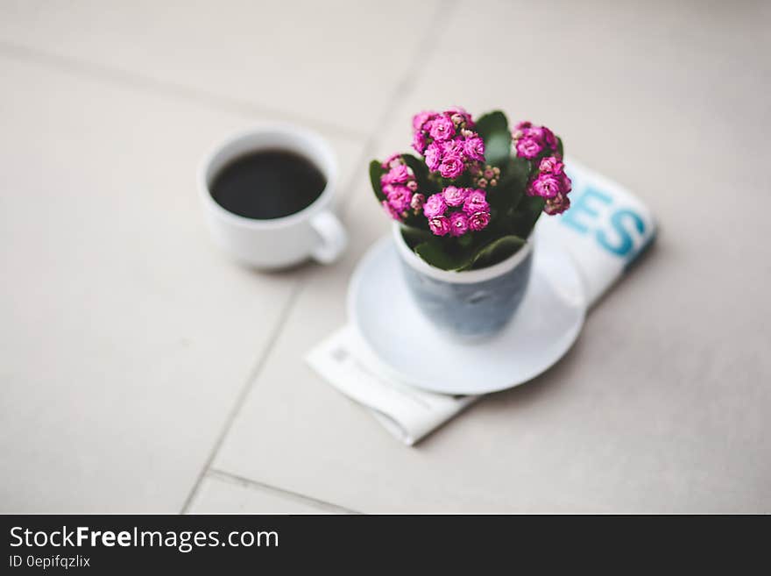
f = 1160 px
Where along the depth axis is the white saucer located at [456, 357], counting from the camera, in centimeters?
Approx. 74.9 cm.
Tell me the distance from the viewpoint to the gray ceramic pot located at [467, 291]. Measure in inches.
Approx. 27.0 in.
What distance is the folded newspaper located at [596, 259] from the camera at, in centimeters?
Approx. 78.3 cm.
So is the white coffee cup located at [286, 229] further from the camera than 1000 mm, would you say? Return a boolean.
False
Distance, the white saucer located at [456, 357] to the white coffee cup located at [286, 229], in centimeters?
Approx. 13.9 cm.
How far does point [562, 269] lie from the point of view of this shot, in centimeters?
Approx. 78.0 cm.
